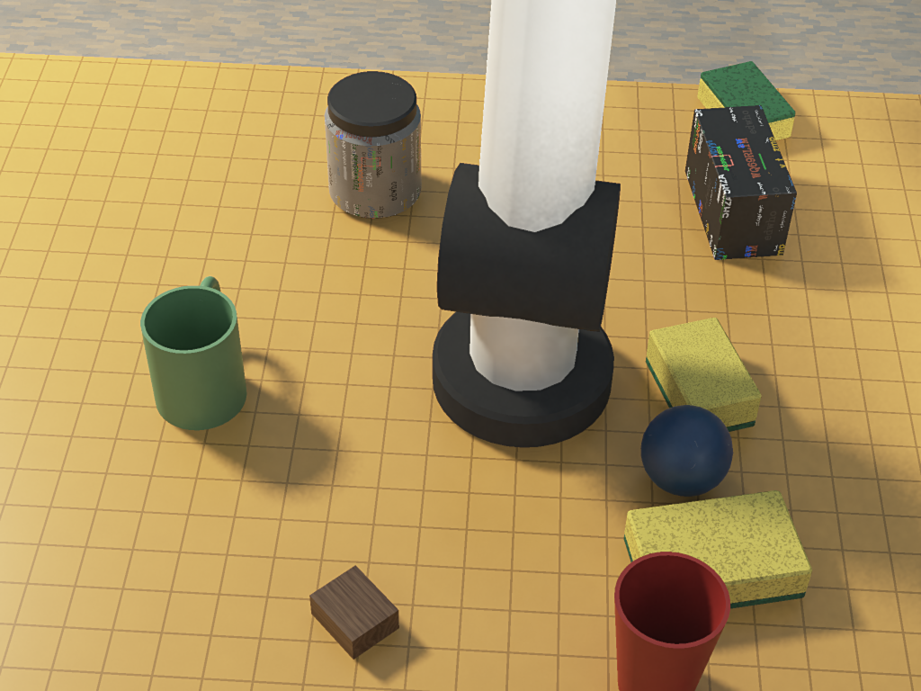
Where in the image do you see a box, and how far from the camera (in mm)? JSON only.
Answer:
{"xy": [739, 183], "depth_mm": 1277}

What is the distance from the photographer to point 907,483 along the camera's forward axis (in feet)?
3.775

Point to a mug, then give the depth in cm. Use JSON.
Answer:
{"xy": [196, 374], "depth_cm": 113.3}

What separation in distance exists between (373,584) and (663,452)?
226 millimetres

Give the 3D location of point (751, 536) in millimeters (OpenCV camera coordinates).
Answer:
(202, 133, 1075)

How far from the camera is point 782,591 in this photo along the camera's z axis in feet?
3.497

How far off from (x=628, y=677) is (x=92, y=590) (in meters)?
0.376

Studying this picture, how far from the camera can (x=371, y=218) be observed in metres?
1.344

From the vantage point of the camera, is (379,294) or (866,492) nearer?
(866,492)

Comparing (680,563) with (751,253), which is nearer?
(680,563)

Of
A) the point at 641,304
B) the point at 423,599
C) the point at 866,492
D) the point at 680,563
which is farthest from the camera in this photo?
the point at 641,304

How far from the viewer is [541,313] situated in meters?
1.086

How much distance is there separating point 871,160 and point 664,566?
0.582 metres

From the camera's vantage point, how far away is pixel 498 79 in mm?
1019

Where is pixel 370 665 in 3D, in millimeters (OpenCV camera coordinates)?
(-61, 214, 1036)

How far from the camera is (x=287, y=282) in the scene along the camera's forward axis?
4.236ft

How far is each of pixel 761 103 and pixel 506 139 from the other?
0.466m

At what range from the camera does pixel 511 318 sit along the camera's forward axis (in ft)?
3.644

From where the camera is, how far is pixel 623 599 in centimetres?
98.1
